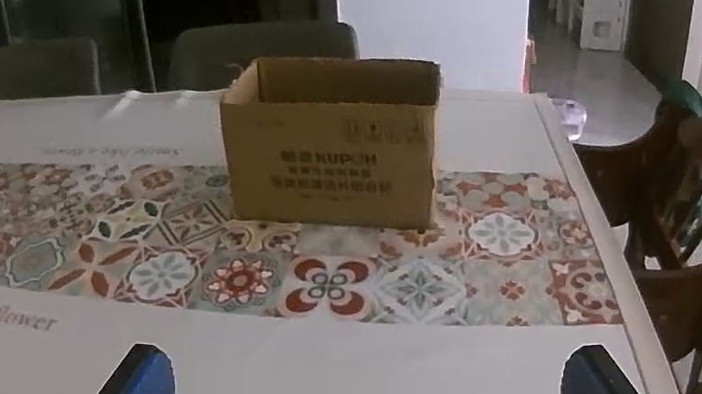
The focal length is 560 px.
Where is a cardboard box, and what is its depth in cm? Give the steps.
Position in the image: (321, 138)
Opposite edges: (223, 133), (433, 146)
Size in pixels = sqrt((433 - 223)^2 + (146 - 133)^2) = 210 px
Physical size ≈ 22.5 cm
Distance from the camera = focal length * physical size / size in pixels = 560 * 22.5 / 210 = 60.0 cm
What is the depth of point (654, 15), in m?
3.023
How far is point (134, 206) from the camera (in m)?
0.685
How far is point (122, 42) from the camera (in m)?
1.899
